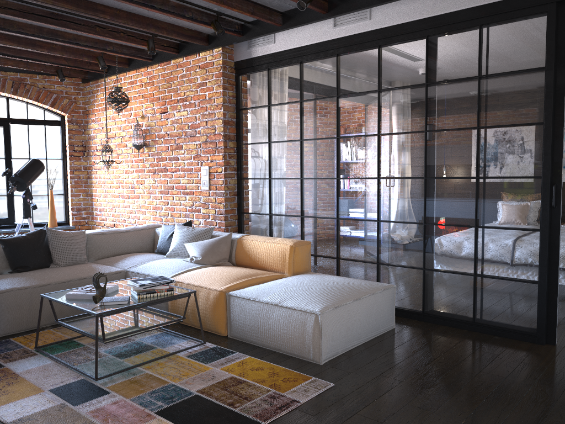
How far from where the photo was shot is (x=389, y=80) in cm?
414

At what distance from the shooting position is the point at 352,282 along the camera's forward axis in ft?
12.4

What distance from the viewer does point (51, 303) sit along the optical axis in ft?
11.2

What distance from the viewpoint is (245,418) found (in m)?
2.44

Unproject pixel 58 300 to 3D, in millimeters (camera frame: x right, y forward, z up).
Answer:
(-1479, 3227, -563)

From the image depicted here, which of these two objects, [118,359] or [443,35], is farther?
[443,35]

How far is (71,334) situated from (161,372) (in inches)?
46.1

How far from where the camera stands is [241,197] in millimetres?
5387

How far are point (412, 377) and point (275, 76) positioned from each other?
3235 mm

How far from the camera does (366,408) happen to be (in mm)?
2554

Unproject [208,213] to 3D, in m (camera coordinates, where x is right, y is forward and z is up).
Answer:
(-0.82, 5.46, 0.01)

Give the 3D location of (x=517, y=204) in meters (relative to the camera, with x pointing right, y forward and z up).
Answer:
(1.70, 3.54, 0.08)

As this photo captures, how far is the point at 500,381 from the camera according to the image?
2873 millimetres

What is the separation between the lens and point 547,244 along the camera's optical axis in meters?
3.42

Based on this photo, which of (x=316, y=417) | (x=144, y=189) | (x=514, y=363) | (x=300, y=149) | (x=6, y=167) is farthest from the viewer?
(x=6, y=167)

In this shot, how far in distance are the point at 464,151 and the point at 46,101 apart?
18.7 ft

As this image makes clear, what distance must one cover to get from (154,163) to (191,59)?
1.38m

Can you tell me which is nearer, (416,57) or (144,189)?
(416,57)

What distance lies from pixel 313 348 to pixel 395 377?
0.54 meters

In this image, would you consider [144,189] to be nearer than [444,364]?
No

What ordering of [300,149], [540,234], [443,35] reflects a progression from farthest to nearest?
[300,149]
[443,35]
[540,234]

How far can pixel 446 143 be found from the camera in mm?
3852

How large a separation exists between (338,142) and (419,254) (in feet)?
4.12
